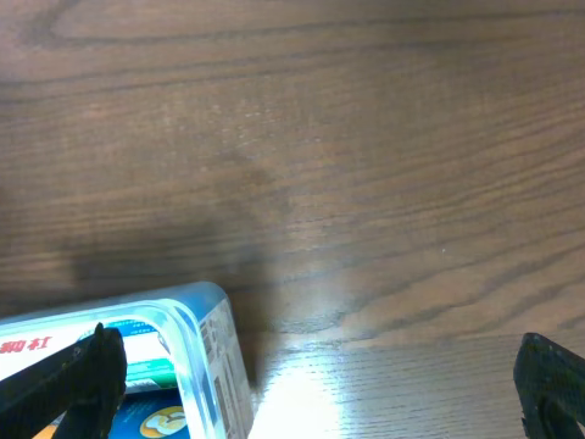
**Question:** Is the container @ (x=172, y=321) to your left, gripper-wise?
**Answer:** yes

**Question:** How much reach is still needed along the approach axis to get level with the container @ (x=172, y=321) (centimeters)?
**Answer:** 7.6cm from the fingertips.

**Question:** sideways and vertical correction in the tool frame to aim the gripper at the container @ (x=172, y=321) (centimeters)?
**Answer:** Go 6.9cm to the left and 5.0cm down.

